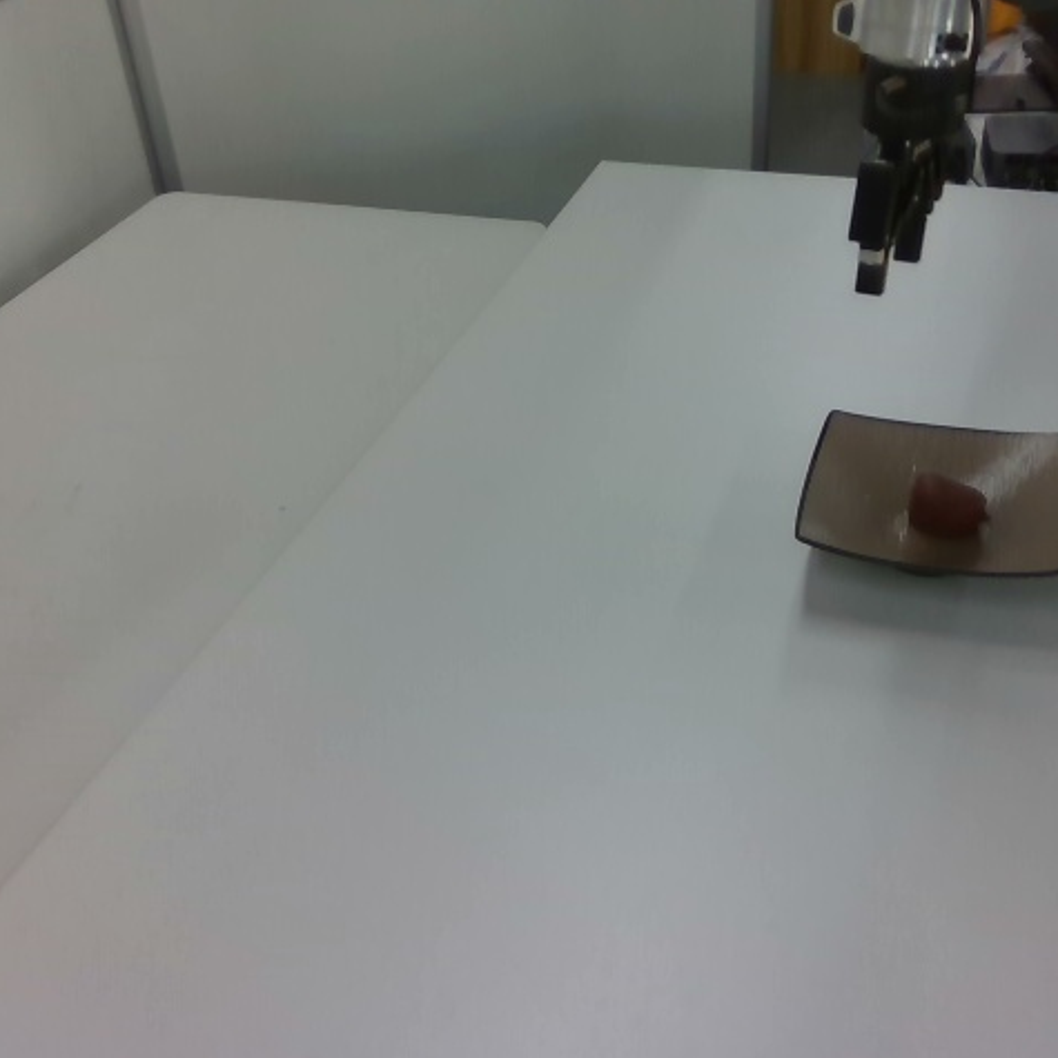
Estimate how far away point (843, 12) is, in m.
1.03
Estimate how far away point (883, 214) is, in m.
0.98
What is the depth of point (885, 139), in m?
0.99
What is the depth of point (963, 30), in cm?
94.4
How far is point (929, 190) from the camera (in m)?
1.05
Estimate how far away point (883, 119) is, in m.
0.99
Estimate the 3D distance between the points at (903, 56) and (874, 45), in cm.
2.5
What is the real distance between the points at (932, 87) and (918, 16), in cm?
5.2
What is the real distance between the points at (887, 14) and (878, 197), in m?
0.12
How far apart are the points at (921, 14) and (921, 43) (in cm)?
1.9
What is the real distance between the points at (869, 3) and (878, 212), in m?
0.15
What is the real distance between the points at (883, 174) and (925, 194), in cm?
10.2
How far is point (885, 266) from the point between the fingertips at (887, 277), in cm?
5.6
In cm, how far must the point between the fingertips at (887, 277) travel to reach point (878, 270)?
5.9
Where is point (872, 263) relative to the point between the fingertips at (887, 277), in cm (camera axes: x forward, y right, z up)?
-5.4, -2.6, 0.0
